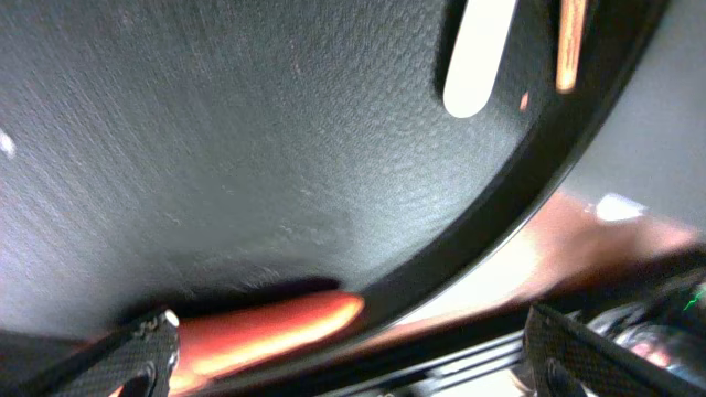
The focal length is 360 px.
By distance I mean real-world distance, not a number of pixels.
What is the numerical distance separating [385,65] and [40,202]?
0.459 ft

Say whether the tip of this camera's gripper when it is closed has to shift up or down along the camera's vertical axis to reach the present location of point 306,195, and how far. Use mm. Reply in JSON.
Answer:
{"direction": "up", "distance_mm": 35}

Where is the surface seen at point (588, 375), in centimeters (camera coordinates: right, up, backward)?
(4.7, -3.5, -7.1)

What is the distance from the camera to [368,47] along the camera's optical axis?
0.14 metres

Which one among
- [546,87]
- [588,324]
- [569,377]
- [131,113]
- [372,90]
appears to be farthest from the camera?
[588,324]

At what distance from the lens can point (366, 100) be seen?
0.15 metres

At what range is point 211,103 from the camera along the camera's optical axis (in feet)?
0.43

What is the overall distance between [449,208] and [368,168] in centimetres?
5.8

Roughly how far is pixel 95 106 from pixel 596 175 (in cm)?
22.3

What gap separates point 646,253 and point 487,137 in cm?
24.5

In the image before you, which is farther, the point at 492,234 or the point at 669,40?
the point at 492,234

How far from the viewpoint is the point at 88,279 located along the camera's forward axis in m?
0.15

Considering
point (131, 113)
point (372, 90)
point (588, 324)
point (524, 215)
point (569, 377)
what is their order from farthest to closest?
point (588, 324)
point (524, 215)
point (372, 90)
point (131, 113)
point (569, 377)

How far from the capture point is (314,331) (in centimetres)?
19.6

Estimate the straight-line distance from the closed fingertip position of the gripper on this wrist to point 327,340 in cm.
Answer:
14.4

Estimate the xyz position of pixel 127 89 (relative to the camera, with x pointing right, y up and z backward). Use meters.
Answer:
(-0.076, 0.037, -0.120)

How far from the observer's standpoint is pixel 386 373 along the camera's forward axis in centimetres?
25.8

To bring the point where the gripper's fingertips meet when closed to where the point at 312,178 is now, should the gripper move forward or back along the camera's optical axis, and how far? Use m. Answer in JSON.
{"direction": "forward", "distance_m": 0.065}

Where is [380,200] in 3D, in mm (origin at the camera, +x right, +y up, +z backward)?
(13, 0, -179)

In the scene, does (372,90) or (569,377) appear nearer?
(569,377)

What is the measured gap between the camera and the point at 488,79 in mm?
156

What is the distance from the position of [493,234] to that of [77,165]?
20.2cm

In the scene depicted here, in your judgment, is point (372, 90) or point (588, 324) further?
point (588, 324)

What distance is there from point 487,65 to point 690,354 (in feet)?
1.03

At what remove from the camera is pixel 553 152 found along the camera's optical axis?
18.1 centimetres

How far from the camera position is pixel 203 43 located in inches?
4.67

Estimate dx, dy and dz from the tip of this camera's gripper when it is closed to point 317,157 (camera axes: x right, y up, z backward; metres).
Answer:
(-0.015, 0.052, -0.060)
